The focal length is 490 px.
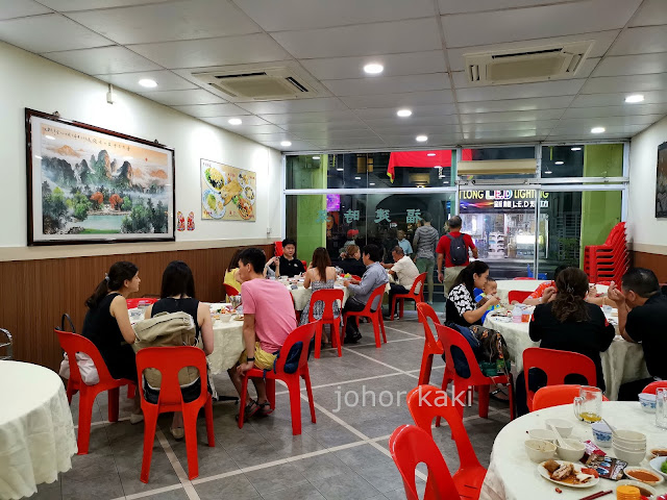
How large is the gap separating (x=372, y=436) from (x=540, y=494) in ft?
7.65

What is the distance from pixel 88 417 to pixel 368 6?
343 centimetres

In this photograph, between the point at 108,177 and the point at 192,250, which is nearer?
the point at 108,177

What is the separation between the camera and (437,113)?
6.57m

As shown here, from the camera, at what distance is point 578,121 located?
23.0 ft

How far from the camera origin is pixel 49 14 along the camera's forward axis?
362 cm

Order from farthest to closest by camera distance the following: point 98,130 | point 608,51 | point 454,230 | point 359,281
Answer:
point 454,230 → point 359,281 → point 98,130 → point 608,51

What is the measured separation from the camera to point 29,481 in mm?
2008

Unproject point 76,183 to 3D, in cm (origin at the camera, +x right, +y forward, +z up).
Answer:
(-260, 496, 67)

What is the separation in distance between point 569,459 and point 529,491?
0.94ft

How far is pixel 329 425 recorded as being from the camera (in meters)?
3.87

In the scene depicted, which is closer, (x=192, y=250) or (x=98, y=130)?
(x=98, y=130)

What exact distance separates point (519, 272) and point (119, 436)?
303 inches

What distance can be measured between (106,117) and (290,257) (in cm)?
334

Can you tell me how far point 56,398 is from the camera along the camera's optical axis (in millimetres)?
2217

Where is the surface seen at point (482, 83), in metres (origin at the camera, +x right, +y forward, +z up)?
(1.56, 5.16, 1.75)

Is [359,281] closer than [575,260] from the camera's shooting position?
Yes

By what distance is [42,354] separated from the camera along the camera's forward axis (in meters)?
4.62

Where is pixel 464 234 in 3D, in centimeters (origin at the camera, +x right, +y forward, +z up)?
(221, 829, 26)

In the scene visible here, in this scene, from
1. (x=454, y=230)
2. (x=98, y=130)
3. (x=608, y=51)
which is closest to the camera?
(x=608, y=51)

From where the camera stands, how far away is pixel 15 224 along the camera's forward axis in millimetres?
4363

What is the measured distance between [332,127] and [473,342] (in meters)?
4.87

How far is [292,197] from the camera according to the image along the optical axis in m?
10.3
